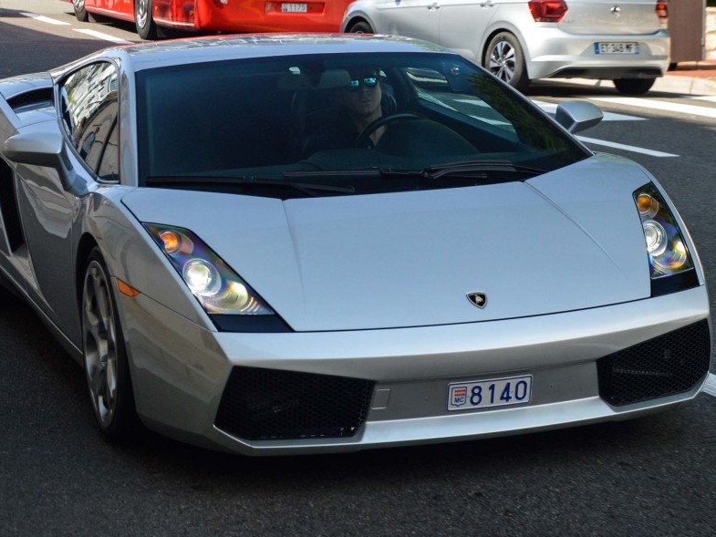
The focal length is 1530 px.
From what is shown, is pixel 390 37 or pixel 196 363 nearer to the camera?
pixel 196 363

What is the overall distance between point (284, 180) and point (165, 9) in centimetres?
1736

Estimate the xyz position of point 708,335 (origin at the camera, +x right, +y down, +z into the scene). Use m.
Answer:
(1.04, 0.20, 4.53)

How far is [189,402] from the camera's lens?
4194mm

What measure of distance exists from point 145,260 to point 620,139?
8.67m

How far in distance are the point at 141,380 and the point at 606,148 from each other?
26.4ft

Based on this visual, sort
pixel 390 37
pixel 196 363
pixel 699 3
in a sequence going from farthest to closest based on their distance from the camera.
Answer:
1. pixel 699 3
2. pixel 390 37
3. pixel 196 363

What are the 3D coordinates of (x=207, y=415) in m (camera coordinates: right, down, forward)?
(-0.41, 0.40, 4.16)

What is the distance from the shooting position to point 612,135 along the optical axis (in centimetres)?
1285

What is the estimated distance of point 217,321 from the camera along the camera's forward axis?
4107mm

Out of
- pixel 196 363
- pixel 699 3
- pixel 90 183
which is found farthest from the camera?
pixel 699 3

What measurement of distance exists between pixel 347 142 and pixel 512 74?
11.4 meters

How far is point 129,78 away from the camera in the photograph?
5275 mm

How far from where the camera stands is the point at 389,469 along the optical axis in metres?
4.41

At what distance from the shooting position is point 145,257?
14.3 ft

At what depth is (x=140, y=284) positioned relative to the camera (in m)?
4.35

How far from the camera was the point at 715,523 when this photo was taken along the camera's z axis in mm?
3973

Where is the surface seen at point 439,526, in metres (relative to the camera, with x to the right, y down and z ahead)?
(0.21, 0.67, 3.99)

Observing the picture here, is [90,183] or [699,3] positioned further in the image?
[699,3]

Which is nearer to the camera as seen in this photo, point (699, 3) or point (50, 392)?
point (50, 392)

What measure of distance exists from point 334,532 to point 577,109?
2435mm

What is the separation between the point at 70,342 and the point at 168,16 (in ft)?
55.4

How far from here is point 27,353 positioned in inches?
230
